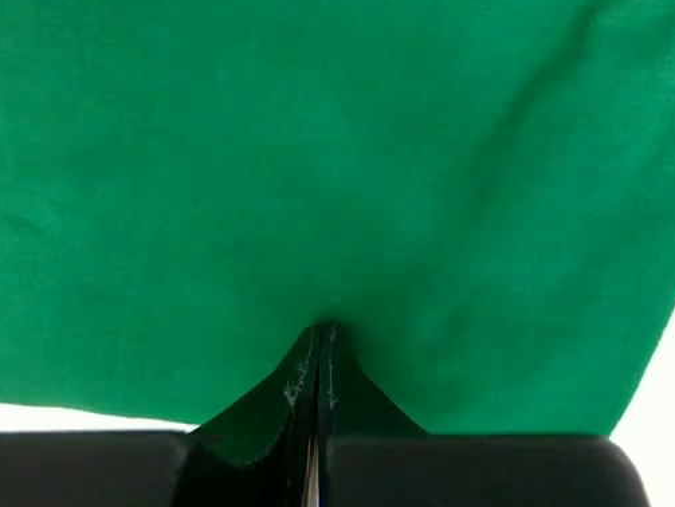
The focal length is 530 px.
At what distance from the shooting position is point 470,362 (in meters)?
0.147

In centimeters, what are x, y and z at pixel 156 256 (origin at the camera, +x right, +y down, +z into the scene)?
(-4.8, 0.1, 14.2)

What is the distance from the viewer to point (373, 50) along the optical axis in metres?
0.121

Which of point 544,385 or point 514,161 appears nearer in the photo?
point 514,161

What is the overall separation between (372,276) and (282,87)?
0.172 ft

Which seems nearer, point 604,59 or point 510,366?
point 604,59

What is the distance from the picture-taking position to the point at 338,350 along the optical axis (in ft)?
0.400

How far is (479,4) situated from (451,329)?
80mm

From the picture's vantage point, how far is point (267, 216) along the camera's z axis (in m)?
0.136

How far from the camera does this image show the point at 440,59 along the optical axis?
121 mm

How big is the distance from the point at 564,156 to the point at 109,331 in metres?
0.131

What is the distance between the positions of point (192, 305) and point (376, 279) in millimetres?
51

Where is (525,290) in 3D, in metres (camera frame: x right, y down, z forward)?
(0.050, 0.010, 0.139)

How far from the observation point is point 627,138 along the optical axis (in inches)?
4.92

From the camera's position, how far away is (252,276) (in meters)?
0.143

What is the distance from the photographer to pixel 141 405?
15.9cm

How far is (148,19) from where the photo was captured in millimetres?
120

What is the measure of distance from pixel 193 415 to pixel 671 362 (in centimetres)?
15.4

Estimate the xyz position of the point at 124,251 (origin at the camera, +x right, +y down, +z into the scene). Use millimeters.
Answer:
(-57, 0, 142)

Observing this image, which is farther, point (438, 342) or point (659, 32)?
point (438, 342)

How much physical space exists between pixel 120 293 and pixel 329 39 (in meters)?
0.087
